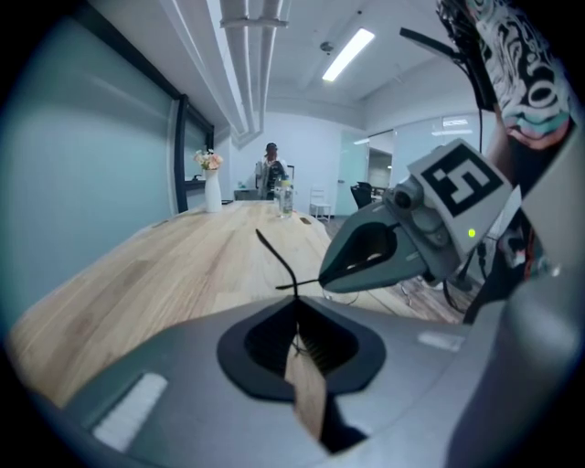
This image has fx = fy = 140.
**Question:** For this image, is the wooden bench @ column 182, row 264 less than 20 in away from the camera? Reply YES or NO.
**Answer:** YES

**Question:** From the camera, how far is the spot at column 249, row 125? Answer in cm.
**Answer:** From the lens, the spot at column 249, row 125 is about 226.1 cm away.

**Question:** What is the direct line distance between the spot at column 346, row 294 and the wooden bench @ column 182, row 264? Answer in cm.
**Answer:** The straight-line distance between the spot at column 346, row 294 and the wooden bench @ column 182, row 264 is 33.3 cm.

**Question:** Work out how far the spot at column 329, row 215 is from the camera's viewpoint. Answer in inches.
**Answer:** The spot at column 329, row 215 sits 136.2 in from the camera.

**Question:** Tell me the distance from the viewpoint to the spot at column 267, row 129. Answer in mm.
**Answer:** The z-distance from the camera to the spot at column 267, row 129 is 2680 mm.

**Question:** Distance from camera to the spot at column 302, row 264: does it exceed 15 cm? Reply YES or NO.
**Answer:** YES

